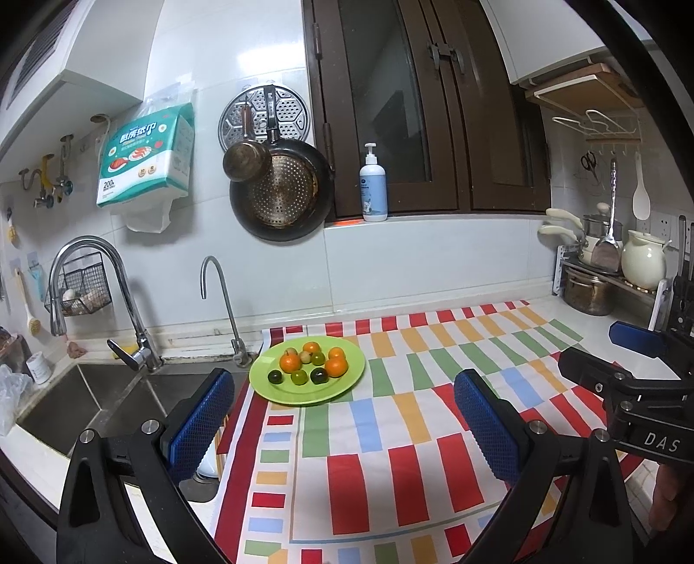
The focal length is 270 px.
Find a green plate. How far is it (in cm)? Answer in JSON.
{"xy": [347, 382], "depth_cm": 43.2}
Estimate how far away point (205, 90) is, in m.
0.436
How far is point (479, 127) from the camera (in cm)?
58.3
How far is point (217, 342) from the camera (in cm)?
63.0
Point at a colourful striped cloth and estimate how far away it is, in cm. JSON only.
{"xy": [412, 434], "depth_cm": 32.5}
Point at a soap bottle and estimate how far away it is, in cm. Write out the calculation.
Position in the image: (373, 187)
Edges: (359, 183), (386, 181)
Size in pixels = sqrt((386 - 359)^2 + (183 - 181)^2) = 27 px
Real size: about 6.1 cm
Distance from the camera = focal length * real size / size in pixels = 270 * 6.1 / 27 = 61.0 cm
